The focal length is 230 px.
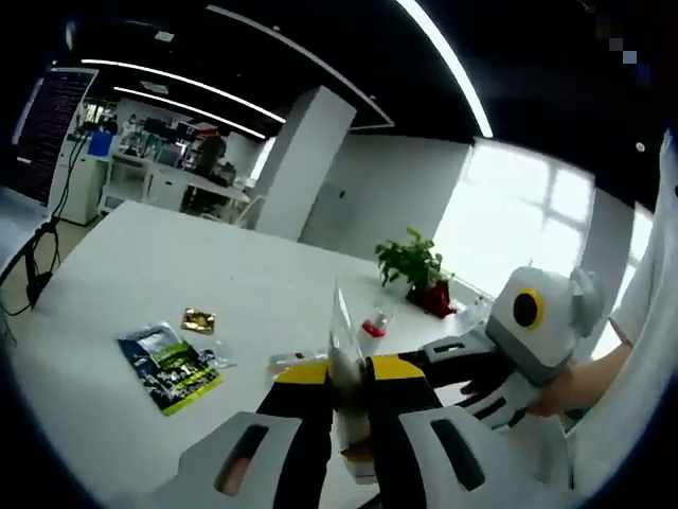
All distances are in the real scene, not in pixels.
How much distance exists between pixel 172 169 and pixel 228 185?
902 mm

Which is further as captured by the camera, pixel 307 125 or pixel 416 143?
pixel 416 143

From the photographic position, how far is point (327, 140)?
291.6cm

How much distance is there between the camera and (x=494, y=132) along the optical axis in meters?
2.114

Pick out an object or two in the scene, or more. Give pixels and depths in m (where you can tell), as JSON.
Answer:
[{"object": "tube", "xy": [341, 339]}, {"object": "table", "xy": [159, 255], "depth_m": 0.472}, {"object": "red cap", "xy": [373, 329], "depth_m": 0.367}, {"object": "gold sachet", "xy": [198, 319], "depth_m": 0.358}, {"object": "potted plant", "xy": [413, 265], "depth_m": 1.069}, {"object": "blue-green sachet", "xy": [170, 366], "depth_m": 0.223}]

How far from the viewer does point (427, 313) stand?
42.75 inches

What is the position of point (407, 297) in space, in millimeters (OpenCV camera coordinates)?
(349, 235, 1187)

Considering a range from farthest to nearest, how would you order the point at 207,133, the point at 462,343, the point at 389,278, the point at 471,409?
the point at 207,133 → the point at 389,278 → the point at 462,343 → the point at 471,409

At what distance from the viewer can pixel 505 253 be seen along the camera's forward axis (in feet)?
6.559

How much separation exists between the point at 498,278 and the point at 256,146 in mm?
6058

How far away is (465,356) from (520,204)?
2699 millimetres

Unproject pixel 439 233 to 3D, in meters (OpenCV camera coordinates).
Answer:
(1.174, -0.256, 2.595)

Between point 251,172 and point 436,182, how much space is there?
468.4cm

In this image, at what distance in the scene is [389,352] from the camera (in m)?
0.561

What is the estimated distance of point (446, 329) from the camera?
94.5cm

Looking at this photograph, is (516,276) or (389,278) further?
(389,278)

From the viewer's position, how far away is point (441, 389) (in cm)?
45.4

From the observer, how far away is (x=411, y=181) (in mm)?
2941
